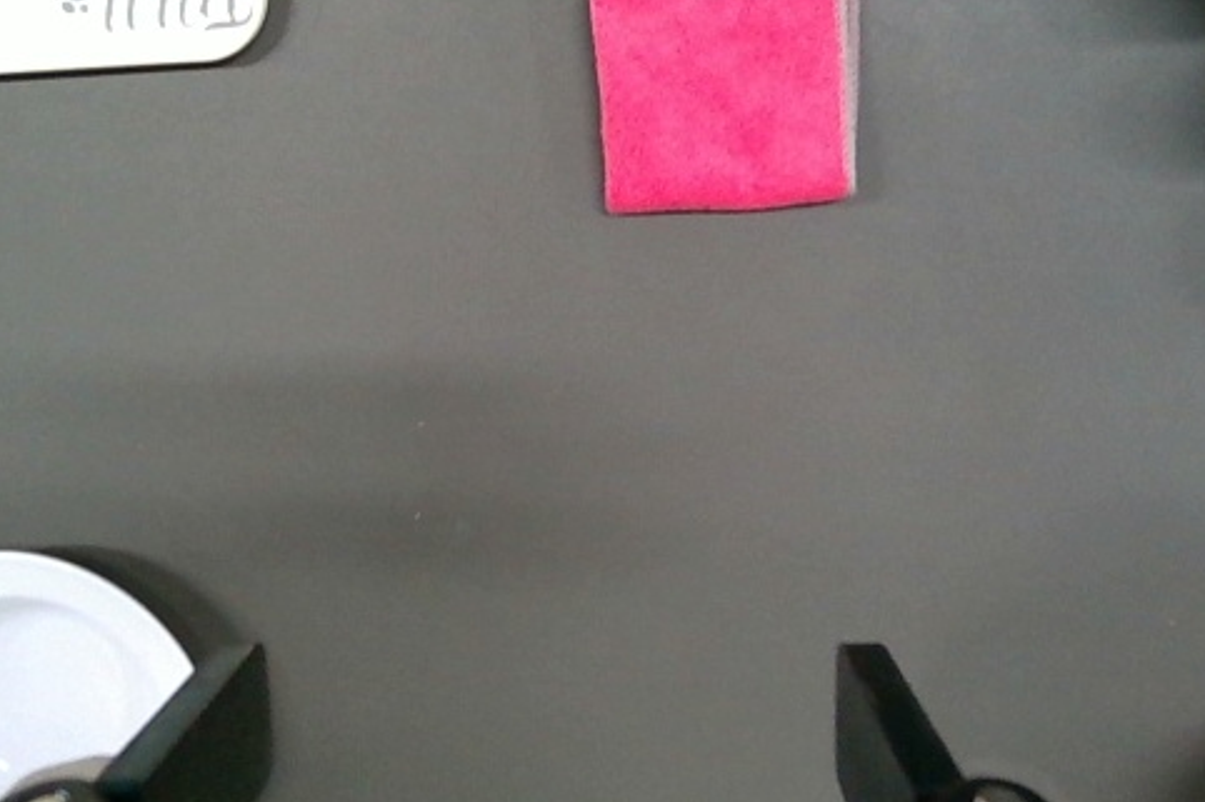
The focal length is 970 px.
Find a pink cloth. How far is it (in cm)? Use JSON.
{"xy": [726, 43], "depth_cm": 45.3}
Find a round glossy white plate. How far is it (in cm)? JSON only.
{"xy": [8, 668], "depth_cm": 57.6}
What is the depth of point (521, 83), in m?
0.480
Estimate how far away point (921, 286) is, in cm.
48.0
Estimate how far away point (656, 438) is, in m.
0.512
